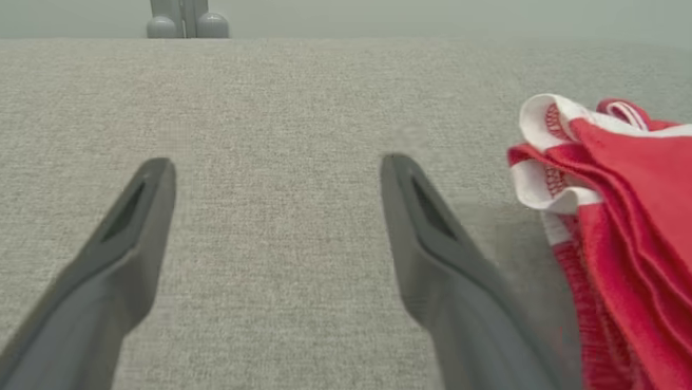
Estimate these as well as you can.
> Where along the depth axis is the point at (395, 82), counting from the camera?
Looks like 0.328 metres.
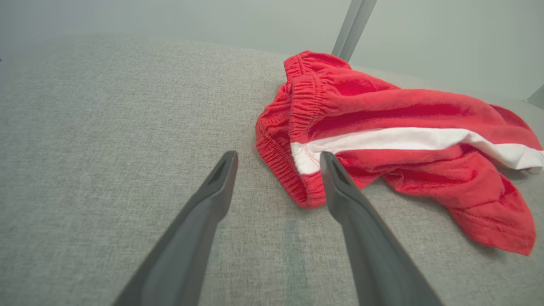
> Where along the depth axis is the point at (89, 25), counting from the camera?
Looks like 0.518 metres.
